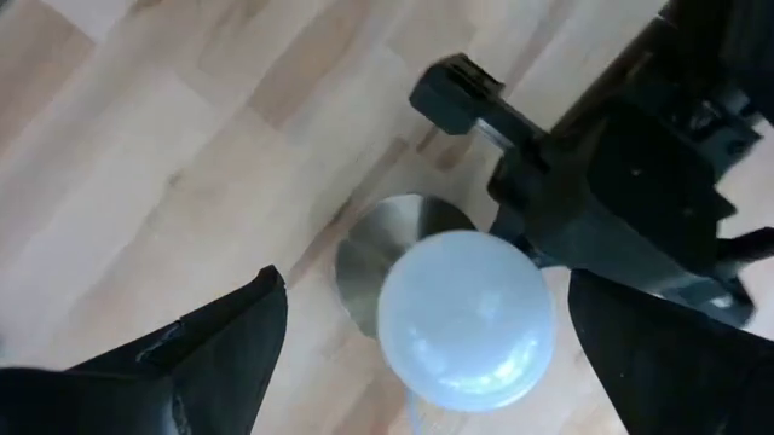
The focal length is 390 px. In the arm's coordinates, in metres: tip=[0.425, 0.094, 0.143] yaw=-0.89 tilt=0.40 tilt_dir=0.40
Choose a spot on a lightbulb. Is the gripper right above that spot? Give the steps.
Lightbulb: pixel (466, 317)
Where the gripper would land: (381, 253)
Offset right in the image ≈ 0.019 m
Offset up in the image ≈ -0.016 m
Image right, in the arm's axes = (cos(yaw), sin(yaw)) = (cos(-0.89), sin(-0.89)) = (0.629, -0.777)
Image up, in the arm's axes = (-sin(yaw), cos(yaw)) = (0.777, 0.629)
Move = offset right × image right + offset up × image up = 0.019 × (0.629, -0.777) + (-0.016) × (0.777, 0.629) = (0.000, -0.025) m
New position = tip + move = (0.425, 0.094) + (0.000, -0.025) = (0.425, 0.069) m
Distance to move = √(0.000² + (-0.025)²) = 0.025 m
Lined up (within 0.02 m)? 0.025 ≥ 0.02, so no
